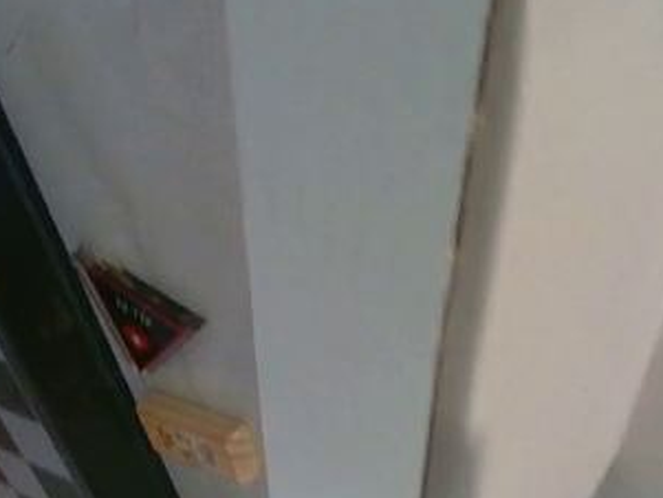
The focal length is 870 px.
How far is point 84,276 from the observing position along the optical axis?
394 millimetres

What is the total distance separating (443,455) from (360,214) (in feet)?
0.105

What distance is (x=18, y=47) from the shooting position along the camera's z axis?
1.127ft

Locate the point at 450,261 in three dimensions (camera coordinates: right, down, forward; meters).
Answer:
(0.011, 0.001, 0.077)

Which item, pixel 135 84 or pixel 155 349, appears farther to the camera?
pixel 155 349

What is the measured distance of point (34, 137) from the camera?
37.1 centimetres

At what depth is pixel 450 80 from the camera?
2.64 inches

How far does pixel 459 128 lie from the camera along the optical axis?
6.9cm

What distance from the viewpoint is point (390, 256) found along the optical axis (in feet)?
0.265

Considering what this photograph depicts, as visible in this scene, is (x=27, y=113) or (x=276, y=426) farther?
(x=27, y=113)

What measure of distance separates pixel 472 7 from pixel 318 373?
0.160 feet

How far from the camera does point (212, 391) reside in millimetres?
394

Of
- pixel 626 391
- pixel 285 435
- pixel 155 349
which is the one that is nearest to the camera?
pixel 285 435

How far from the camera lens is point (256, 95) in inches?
3.22

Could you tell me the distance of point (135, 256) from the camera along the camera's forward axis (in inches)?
14.66

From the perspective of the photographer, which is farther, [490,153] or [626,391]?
[626,391]

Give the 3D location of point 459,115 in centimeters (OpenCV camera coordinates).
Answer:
(1.0, -1.0, 6.8)

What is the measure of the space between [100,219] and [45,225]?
36 mm

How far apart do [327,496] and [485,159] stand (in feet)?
0.194

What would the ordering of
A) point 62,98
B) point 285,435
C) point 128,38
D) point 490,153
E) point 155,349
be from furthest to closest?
1. point 155,349
2. point 62,98
3. point 128,38
4. point 285,435
5. point 490,153

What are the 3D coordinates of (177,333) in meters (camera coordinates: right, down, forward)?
(-0.063, 0.036, 0.367)
